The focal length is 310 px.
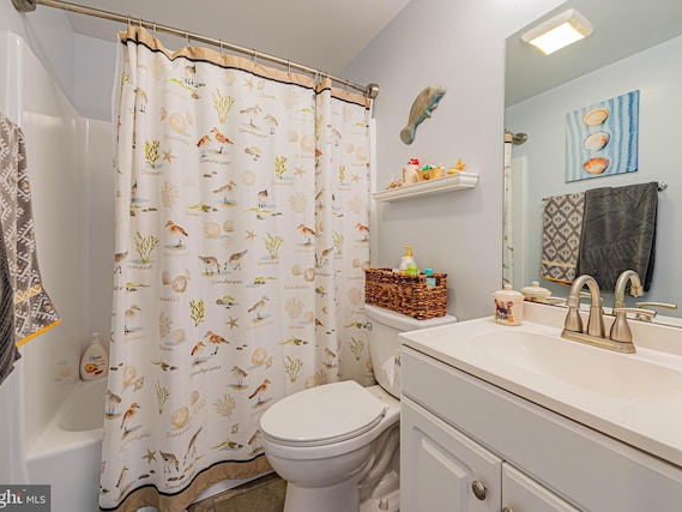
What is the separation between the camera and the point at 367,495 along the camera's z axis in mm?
1311

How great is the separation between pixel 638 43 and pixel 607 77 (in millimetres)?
91

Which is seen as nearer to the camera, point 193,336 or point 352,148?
point 193,336

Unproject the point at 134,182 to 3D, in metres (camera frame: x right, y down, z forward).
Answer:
(-0.82, -0.29, 1.25)

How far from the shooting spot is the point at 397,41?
167cm

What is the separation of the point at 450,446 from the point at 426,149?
50.0 inches

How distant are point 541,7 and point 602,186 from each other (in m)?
0.68

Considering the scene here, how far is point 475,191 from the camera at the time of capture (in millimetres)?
1269

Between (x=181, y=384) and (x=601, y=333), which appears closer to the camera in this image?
(x=601, y=333)

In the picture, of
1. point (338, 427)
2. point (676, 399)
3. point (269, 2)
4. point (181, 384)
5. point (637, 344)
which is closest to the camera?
point (676, 399)

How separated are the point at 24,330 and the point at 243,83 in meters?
1.22

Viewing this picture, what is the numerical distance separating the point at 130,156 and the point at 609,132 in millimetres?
1654

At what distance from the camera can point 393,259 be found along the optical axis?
1.75m

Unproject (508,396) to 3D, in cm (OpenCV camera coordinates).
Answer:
(35, 29, 63)

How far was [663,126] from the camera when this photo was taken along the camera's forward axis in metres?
0.77

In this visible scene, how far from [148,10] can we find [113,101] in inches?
30.6

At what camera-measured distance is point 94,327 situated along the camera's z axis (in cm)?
191

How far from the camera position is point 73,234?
1.67m

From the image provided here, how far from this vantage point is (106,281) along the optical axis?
192cm

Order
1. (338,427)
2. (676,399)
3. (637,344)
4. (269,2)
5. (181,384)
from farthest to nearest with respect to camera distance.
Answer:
(269,2)
(181,384)
(338,427)
(637,344)
(676,399)

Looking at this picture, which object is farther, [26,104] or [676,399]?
[26,104]

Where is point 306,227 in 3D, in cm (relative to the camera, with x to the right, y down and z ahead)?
(-17, -15, 158)

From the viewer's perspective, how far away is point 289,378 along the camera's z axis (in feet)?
5.07
